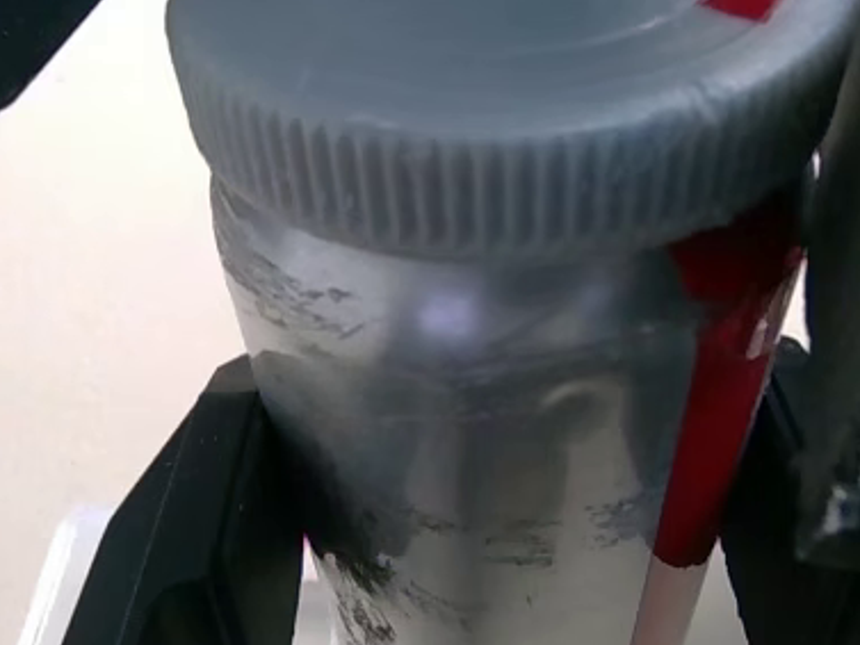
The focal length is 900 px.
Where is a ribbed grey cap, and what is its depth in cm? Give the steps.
Position in the image: (523, 51)
Edge pixels: (172, 50), (845, 50)
Size in pixels = 845 - 172 = 673 px
Actual size ≈ 5.3 cm
Depth = focal length * actual size / size in pixels = 900 * 5.3 / 673 = 7.1 cm
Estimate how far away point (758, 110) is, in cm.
6.5
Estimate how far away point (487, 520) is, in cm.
9.0
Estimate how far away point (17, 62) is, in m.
0.087
